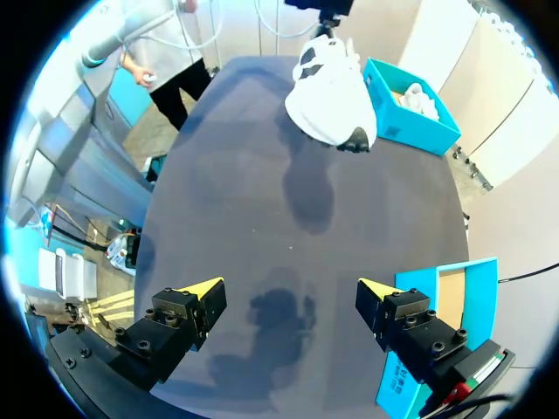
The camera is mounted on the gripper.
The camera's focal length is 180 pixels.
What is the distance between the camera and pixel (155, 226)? The range from the camera to pixel (155, 226) is 15 inches.
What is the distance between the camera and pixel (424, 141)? The range from the camera to pixel (424, 141) is 18 inches.
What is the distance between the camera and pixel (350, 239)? The range from the camera to pixel (350, 239) is 15 inches.
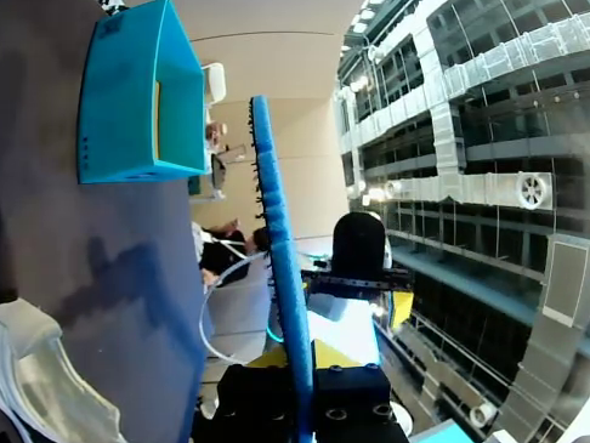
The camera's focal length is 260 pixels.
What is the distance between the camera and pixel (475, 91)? The range from the camera to pixel (475, 91) is 120 inches.
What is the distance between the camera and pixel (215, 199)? The range from the camera to pixel (215, 199) is 88 inches.
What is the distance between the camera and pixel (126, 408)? The range from the camera to pixel (126, 408) is 11 inches.
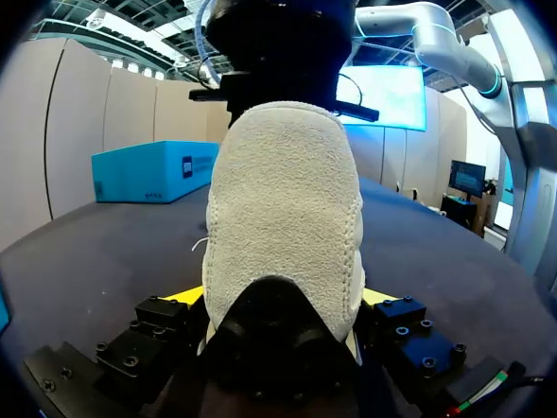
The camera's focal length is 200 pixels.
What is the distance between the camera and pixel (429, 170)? The range from the camera to pixel (429, 170) is 74 inches.
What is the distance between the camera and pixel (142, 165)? The range from the camera to pixel (142, 165) is 15 inches.
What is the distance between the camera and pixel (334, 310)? The range from the camera to pixel (334, 310) is 3 inches.
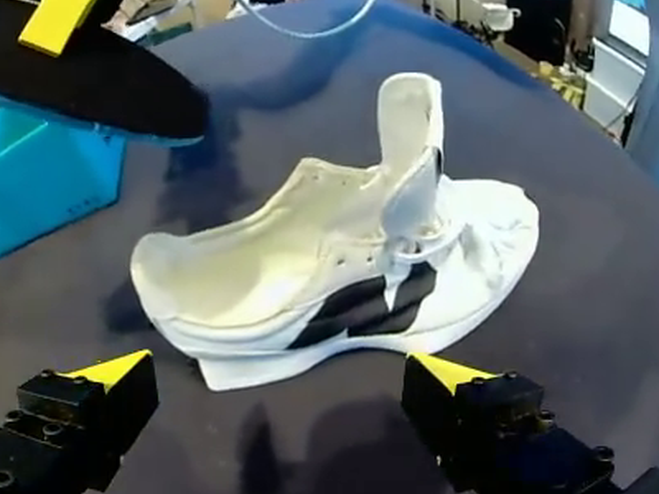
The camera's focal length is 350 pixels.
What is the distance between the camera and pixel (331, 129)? The range from the camera to pixel (331, 129) is 16 inches.
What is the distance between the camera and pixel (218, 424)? The range from the camera to pixel (218, 424) is 9 inches.
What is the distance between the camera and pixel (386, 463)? The range from the camera to pixel (386, 463) is 8 inches.
